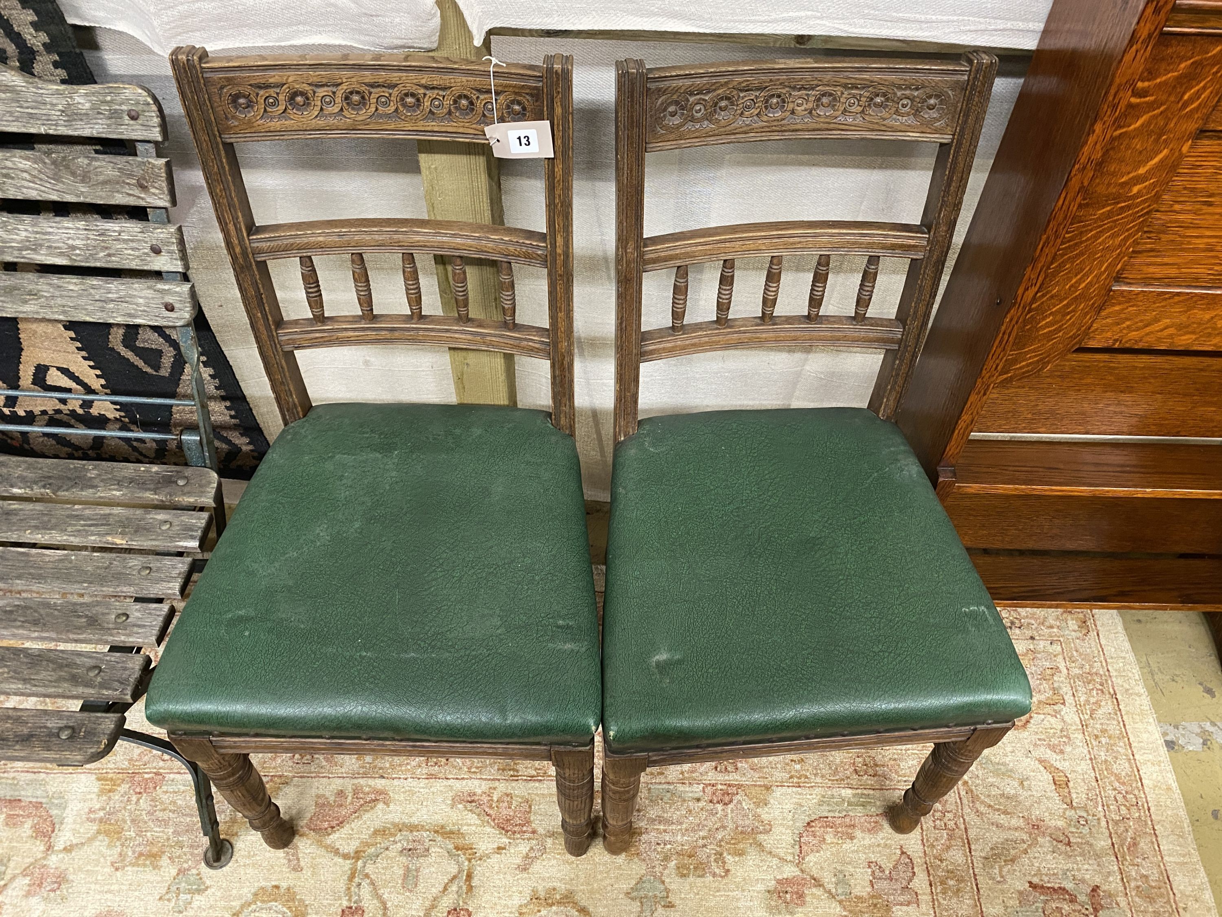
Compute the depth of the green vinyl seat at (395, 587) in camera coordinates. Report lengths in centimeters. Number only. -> 102
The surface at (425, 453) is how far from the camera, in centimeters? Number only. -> 114
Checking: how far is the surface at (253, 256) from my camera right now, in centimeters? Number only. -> 106
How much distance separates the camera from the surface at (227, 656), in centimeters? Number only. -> 97
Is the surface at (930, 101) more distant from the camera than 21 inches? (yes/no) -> yes
